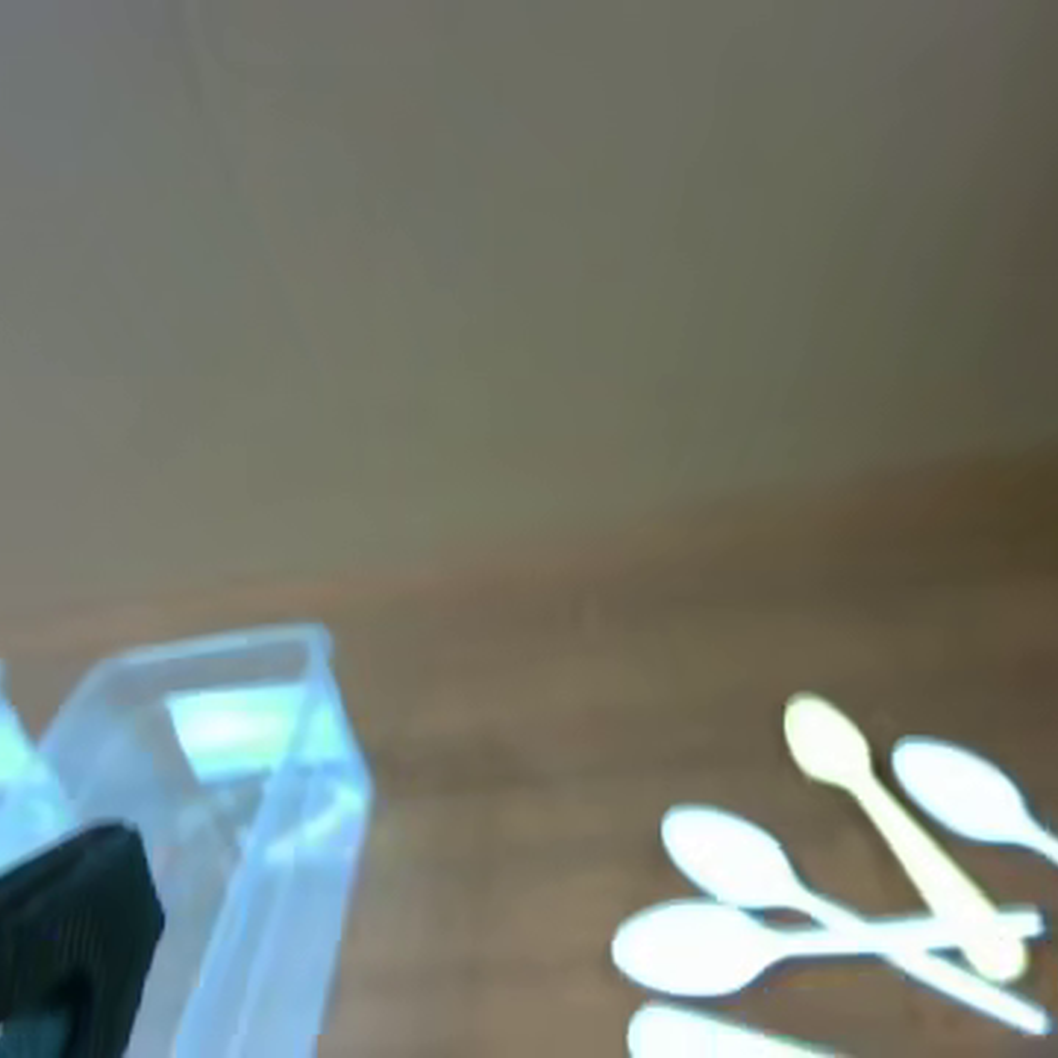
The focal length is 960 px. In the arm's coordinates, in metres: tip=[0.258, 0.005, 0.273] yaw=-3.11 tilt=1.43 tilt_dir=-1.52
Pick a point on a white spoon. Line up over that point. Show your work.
White spoon: at (959, 789)
Spot straight below the gripper: below the image
Error right in the image ≈ 0.107 m
Error up in the image ≈ 0.243 m
Image right, in the arm's axes = (cos(yaw), sin(yaw)) = (cos(-3.11), sin(-3.11)) = (-1.000, -0.032)
Image up, in the arm's axes = (-sin(yaw), cos(yaw)) = (0.032, -1.000)
Move = error right × image right + error up × image up = 0.107 × (-1.000, -0.032) + 0.243 × (0.032, -1.000) = (-0.099, -0.246) m
Target = tip + move = (0.258, 0.005) + (-0.099, -0.246) = (0.159, -0.241) m
Length of the move = √((-0.099)² + (-0.246)²) = 0.265 m
Lined up before moving (within 0.02 m)? 0.265 ≥ 0.02, so no
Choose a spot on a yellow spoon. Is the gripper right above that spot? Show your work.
Yellow spoon: at (830, 745)
Spot straight below the gripper: below the image
Error right in the image ≈ 0.054 m
Error up in the image ≈ 0.280 m
Image right, in the arm's axes = (cos(yaw), sin(yaw)) = (cos(-3.11), sin(-3.11)) = (-1.000, -0.032)
Image up, in the arm's axes = (-sin(yaw), cos(yaw)) = (0.032, -1.000)
Move = error right × image right + error up × image up = 0.054 × (-1.000, -0.032) + 0.280 × (0.032, -1.000) = (-0.045, -0.282) m
Target = tip + move = (0.258, 0.005) + (-0.045, -0.282) = (0.213, -0.277) m
Length of the move = √((-0.045)² + (-0.282)²) = 0.286 m
Lined up (within 0.02 m)? 0.286 ≥ 0.02, so no
